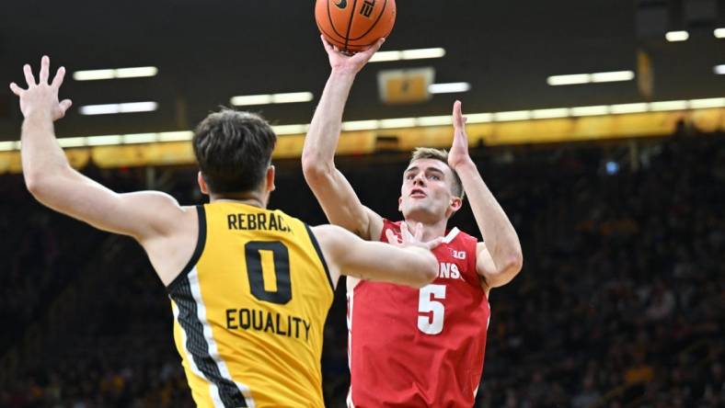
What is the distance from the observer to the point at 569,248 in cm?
3913

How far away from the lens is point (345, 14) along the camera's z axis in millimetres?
9837

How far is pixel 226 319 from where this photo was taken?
233 inches

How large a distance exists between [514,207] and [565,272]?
5674 millimetres

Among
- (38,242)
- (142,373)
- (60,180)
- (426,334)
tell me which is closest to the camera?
(60,180)

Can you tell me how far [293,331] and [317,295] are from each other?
9.6 inches

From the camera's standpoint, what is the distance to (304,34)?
1356 inches

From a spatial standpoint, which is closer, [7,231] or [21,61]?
[21,61]

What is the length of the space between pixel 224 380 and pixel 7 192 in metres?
39.6

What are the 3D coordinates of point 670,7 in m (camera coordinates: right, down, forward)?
(5.18, -3.31, 33.04)

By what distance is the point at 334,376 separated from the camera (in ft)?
113

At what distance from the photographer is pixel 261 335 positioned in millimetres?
5938

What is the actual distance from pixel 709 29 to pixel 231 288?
99.0 ft

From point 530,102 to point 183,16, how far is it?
14626 millimetres

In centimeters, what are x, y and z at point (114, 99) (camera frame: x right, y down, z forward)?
(-525, -221, 4152)

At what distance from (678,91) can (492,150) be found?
5526 mm

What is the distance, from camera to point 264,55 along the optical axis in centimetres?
3701

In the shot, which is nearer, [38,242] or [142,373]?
[142,373]

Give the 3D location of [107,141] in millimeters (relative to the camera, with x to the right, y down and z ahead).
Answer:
(-6290, -1530, 48343)

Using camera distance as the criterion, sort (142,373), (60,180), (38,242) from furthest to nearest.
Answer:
1. (38,242)
2. (142,373)
3. (60,180)

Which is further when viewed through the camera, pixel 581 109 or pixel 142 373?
pixel 581 109

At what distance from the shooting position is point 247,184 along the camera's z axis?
618 cm

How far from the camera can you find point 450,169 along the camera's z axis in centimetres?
1052
